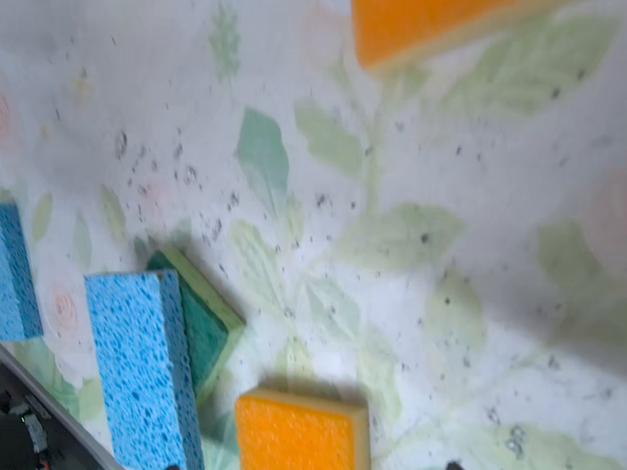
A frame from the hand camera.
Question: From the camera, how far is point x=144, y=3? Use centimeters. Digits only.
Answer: 23.0

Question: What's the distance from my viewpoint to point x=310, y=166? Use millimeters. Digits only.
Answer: 175

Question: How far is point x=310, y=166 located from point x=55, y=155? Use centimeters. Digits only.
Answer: 24.2

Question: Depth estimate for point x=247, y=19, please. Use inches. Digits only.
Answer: 7.5

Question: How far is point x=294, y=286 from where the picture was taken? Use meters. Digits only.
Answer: 0.183

